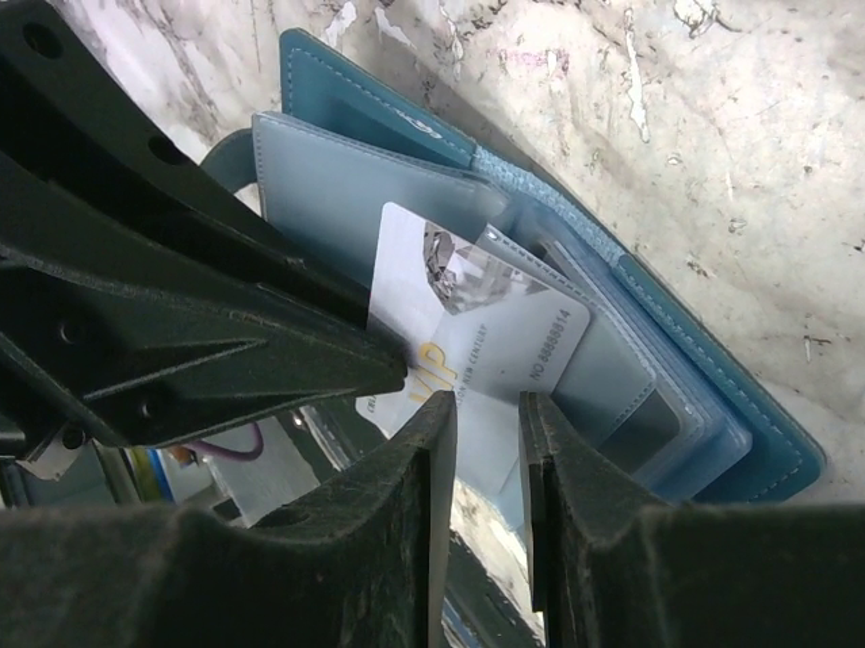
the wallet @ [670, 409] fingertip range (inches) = 1.9
